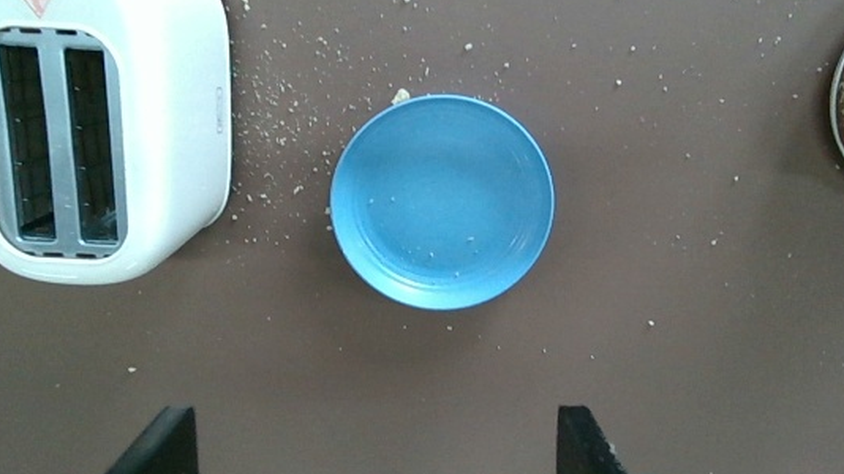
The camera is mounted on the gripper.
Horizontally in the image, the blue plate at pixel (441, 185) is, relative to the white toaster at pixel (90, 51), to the right.
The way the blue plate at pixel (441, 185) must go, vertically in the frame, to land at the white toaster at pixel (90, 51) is up.
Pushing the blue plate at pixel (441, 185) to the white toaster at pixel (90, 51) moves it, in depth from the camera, closer
